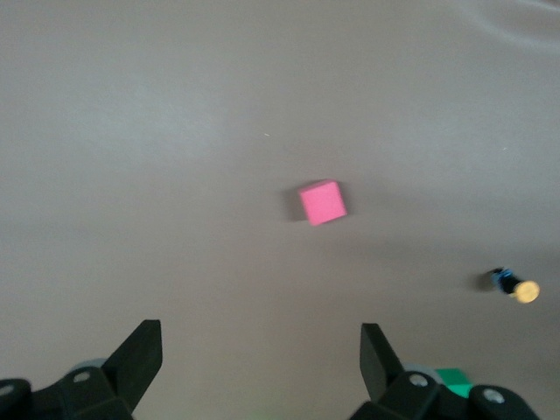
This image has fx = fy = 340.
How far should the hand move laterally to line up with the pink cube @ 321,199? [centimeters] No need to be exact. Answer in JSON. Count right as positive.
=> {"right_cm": 7}
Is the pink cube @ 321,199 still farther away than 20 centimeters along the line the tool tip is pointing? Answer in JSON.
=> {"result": true}
